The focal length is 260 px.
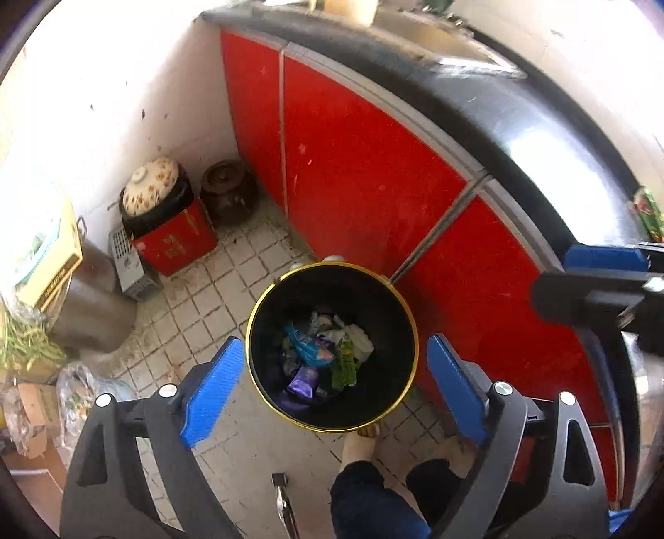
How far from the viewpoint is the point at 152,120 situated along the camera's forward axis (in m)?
0.545

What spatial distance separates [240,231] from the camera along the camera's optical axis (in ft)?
3.134

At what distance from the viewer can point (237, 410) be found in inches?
27.17

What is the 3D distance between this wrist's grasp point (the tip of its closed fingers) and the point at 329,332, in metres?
0.421

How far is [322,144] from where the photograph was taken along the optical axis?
0.405 meters

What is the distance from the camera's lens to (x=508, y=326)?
260 millimetres

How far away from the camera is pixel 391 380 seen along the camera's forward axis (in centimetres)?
38.3

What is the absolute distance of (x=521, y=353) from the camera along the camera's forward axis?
25.7 cm

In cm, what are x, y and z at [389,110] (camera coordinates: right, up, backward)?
(6.3, 17.6, -23.7)

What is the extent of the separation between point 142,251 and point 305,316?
1.919ft

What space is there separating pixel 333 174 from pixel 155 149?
0.680m

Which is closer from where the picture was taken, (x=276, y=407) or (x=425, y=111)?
(x=425, y=111)

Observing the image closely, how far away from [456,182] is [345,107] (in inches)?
7.19

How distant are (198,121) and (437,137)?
82.3 cm

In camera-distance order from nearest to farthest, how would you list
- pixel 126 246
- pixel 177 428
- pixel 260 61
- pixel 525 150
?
pixel 177 428, pixel 525 150, pixel 260 61, pixel 126 246

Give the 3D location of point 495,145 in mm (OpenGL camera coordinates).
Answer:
(121, 92, -144)

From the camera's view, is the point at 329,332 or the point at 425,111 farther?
the point at 329,332

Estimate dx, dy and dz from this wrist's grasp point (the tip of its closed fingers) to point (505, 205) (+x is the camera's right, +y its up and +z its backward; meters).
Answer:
(0.156, 0.093, -0.056)

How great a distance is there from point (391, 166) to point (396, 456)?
861 mm

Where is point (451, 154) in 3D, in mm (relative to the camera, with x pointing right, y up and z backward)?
(115, 112, -210)

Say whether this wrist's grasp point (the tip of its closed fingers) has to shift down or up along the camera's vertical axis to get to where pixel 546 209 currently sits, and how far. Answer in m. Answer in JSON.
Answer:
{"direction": "up", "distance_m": 0.079}

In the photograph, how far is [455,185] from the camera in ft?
0.756

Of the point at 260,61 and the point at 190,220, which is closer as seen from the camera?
the point at 260,61

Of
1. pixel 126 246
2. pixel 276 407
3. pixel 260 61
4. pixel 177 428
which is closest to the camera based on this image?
pixel 177 428

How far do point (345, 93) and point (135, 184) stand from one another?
69.1 centimetres

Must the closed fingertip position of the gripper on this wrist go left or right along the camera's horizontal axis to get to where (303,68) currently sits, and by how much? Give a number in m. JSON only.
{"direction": "left", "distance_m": 0.045}

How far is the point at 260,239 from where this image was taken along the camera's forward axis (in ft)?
3.111
